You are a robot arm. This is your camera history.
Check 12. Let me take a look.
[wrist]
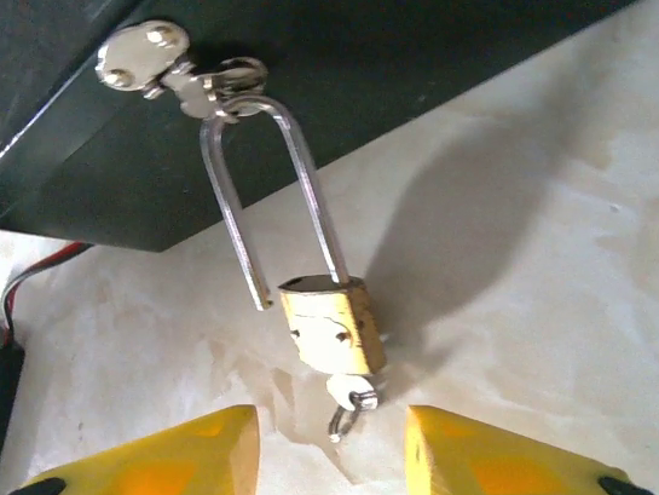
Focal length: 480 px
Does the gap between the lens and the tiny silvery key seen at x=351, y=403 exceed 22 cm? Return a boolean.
False
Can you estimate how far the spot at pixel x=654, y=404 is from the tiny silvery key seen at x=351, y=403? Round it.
8 cm.
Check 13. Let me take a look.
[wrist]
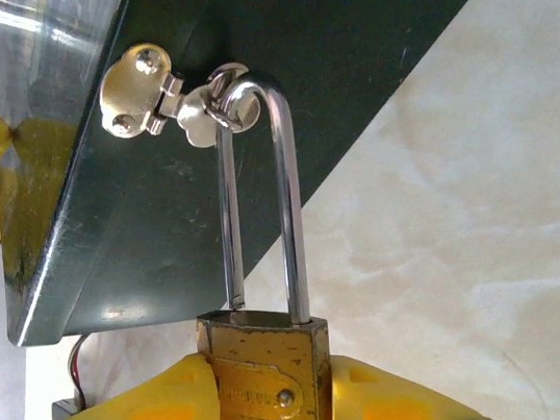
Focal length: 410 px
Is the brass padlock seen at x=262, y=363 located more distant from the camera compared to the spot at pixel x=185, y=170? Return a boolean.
False
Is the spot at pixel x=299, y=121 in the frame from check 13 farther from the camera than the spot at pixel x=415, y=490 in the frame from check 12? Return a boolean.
True
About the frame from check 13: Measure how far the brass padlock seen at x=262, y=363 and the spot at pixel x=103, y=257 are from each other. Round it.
8 cm.
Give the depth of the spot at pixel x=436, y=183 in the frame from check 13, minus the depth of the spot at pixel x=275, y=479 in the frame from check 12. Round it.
-4 cm.
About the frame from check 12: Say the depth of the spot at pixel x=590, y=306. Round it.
11 cm.
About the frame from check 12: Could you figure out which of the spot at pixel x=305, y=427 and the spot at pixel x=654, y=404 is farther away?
The spot at pixel x=305, y=427.
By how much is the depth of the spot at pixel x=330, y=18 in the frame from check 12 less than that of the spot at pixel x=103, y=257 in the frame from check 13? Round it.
3 cm.
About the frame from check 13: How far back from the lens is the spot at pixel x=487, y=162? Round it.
11 cm.
